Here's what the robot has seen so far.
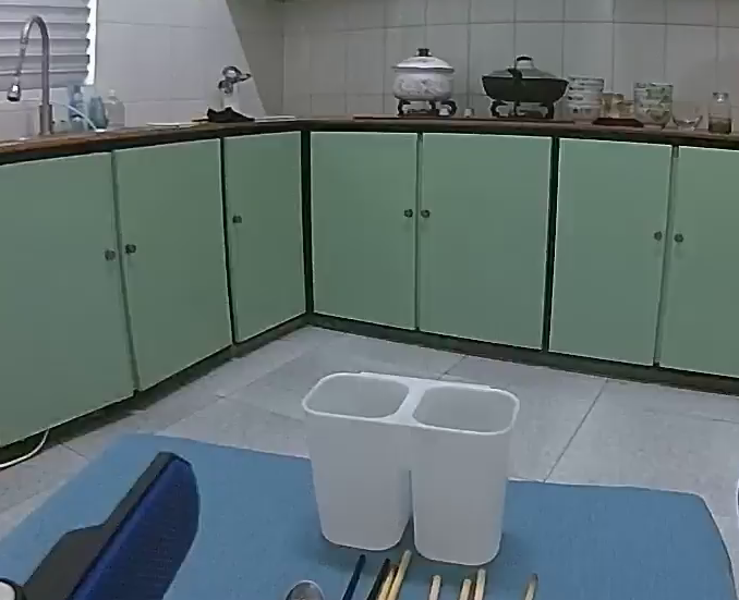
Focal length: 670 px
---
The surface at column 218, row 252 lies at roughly 2.10 metres from the camera.
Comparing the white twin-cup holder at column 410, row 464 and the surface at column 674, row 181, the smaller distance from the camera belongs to the white twin-cup holder at column 410, row 464.
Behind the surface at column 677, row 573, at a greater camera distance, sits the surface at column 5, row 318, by 1.04 metres.
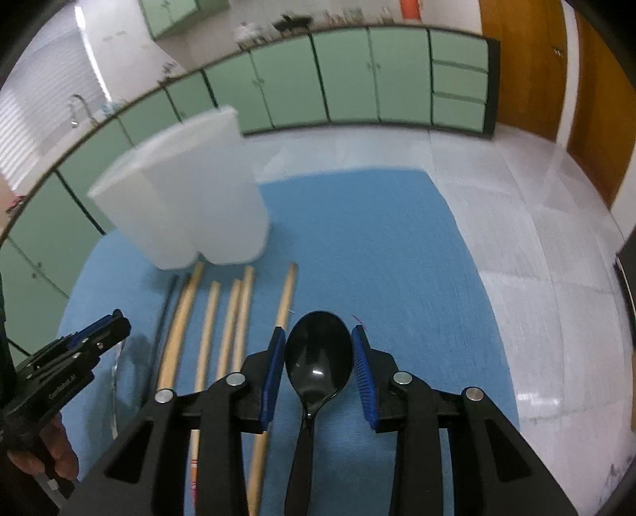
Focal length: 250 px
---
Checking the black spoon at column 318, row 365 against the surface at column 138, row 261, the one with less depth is the black spoon at column 318, row 365.
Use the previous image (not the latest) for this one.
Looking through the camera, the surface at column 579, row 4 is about 2.26 metres away.
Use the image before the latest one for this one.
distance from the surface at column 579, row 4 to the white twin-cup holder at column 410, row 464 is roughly 2.31 metres
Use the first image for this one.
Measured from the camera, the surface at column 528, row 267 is 2.08 metres away.
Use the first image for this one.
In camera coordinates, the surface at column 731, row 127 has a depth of 1.77 metres.
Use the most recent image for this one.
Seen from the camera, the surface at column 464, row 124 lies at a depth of 1.21 metres.
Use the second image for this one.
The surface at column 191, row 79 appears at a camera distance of 1.25 metres.
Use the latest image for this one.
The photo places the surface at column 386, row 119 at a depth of 1.41 metres.
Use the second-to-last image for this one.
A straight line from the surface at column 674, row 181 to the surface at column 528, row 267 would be 0.54 metres long.
